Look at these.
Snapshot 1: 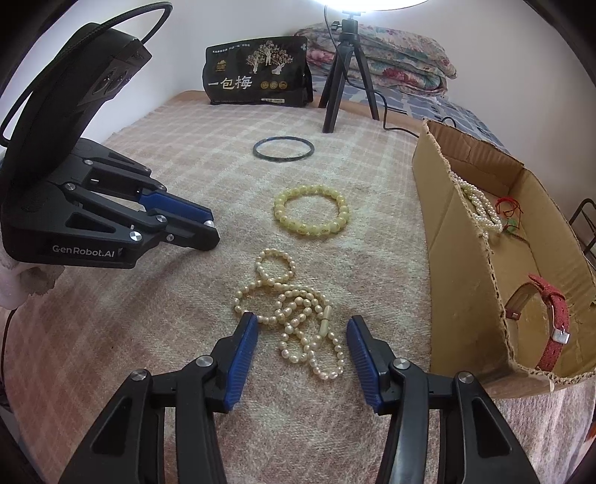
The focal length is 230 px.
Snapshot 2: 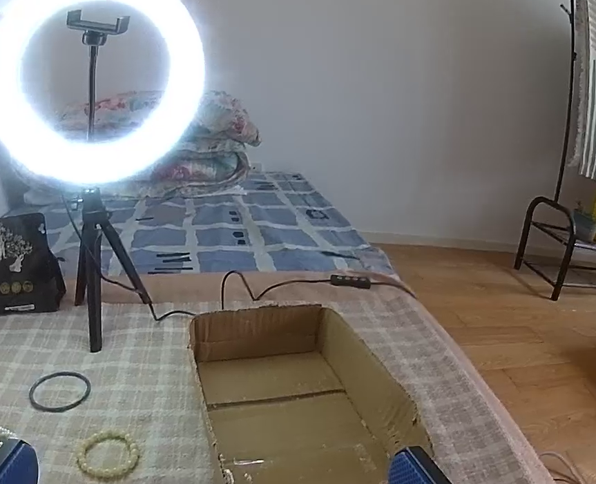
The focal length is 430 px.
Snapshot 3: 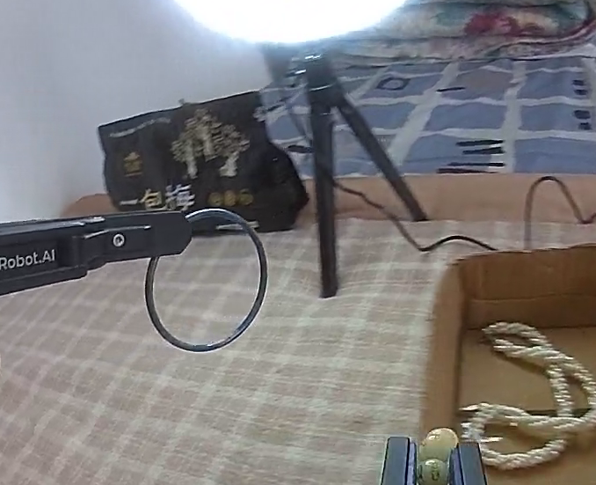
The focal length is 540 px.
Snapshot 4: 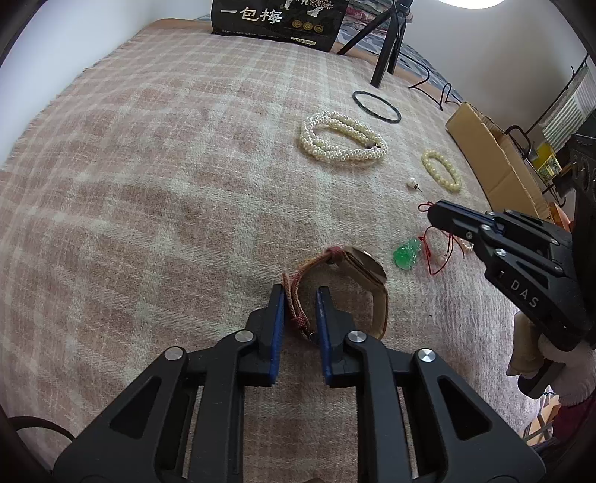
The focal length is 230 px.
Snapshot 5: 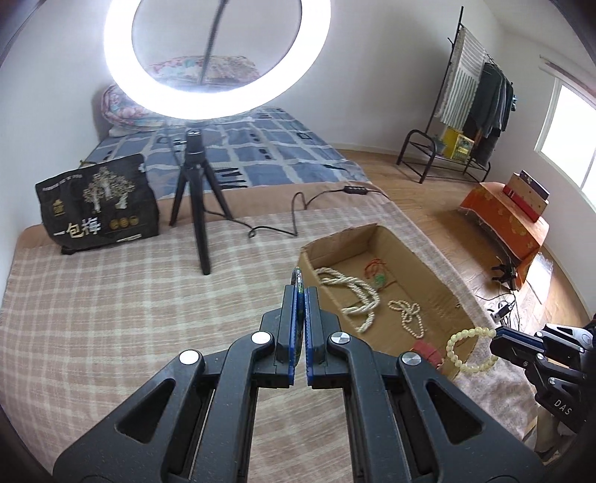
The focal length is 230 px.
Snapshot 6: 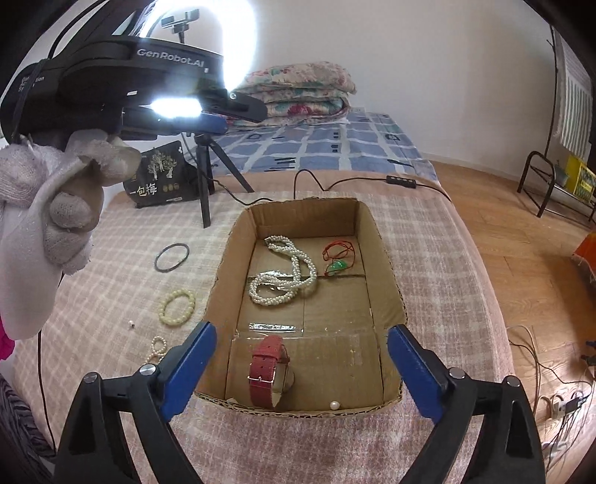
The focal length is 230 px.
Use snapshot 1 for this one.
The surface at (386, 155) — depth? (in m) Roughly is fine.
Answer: I'd say 0.25 m.
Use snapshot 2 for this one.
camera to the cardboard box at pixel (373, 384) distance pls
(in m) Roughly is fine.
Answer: It's 0.40 m away.
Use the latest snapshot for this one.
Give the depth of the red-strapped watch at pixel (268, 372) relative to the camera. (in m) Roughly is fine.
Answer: Maybe 0.15 m.
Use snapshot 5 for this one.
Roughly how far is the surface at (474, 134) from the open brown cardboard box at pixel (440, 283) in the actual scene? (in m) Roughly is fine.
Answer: That's roughly 2.38 m.
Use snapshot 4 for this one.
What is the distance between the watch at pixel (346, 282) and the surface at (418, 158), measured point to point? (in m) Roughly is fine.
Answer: Best guess: 0.18 m.
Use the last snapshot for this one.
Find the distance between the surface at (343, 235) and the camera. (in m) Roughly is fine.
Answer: The camera is 0.34 m from the surface at (343, 235).
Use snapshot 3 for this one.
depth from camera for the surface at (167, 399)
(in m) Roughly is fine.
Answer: Roughly 0.40 m from the viewpoint.
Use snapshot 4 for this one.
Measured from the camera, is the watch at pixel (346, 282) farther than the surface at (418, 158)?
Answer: no
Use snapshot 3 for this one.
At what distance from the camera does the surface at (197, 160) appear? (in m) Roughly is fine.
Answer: Depth: 0.58 m.
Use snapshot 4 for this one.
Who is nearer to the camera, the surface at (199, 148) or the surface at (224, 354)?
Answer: The surface at (224, 354) is nearer.
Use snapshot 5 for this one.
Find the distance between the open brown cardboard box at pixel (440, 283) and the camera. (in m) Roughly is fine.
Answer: 0.30 m.
